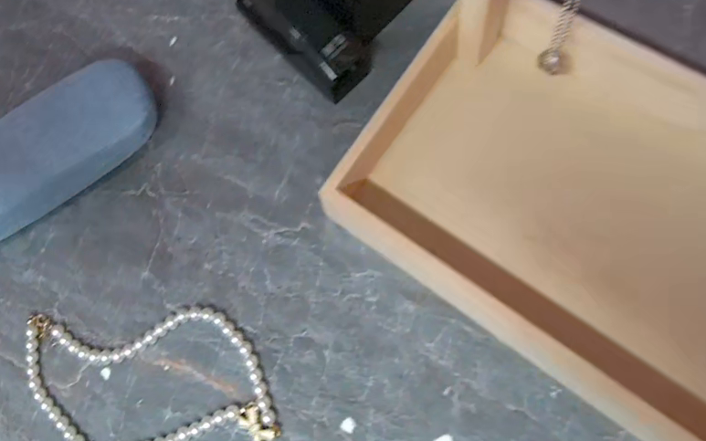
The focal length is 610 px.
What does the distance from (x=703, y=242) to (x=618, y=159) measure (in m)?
0.06

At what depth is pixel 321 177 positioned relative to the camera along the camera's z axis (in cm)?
37.1

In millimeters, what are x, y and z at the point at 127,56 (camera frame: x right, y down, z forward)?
(-158, -107, 408)

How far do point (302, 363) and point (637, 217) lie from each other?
18.8 centimetres

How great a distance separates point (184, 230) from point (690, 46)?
30.3 centimetres

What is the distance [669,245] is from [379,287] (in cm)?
14.6

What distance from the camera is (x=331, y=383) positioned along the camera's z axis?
334mm

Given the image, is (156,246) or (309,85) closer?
(156,246)

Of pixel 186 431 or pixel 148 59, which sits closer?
pixel 186 431

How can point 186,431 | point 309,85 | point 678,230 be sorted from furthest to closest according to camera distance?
point 309,85
point 678,230
point 186,431

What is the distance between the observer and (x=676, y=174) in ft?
1.17

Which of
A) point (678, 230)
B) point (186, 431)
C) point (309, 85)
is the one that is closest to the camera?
point (186, 431)

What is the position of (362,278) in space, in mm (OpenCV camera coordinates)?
(2, 30, 351)

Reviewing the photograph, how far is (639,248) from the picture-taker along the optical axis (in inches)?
13.59

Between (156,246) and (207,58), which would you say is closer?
(156,246)

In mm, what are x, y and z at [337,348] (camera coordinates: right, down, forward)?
(-11, 65, 340)

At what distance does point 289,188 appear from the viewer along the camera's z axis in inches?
14.57

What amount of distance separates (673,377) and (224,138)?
0.880 feet

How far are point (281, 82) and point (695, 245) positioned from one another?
24.0cm

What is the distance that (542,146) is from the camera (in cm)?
36.5

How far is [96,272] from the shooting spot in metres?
0.36

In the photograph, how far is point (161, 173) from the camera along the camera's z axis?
0.38 metres

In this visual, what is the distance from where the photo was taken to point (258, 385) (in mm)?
331
